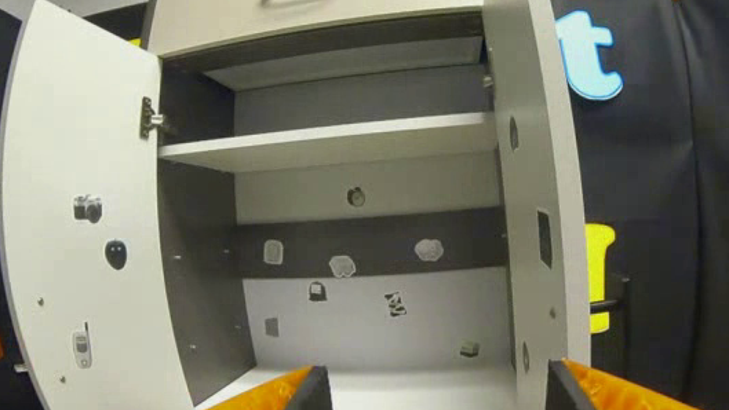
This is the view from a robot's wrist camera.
Operator: whats closer to the camera pixel (456,284) or pixel (298,18)
Robot: Pixel (298,18).
Operator: Looking at this photo, would you say the shoe cabinet at (347,141) is nearer to the camera than pixel (480,187)?
Robot: Yes.
Operator: Would pixel (688,313) be farther from the viewpoint than pixel (441,219)?
Robot: Yes.
Operator: From this vantage point, how far off is pixel (438,160) in meters?
Robot: Approx. 0.627 m.
Operator: What distance is there between pixel (441,219) and the shoe cabinet at (347,141) in meters?
Robot: Approx. 0.232 m.
Operator: depth of pixel (433,160)
Use meters.
Robot: Approx. 0.629 m.
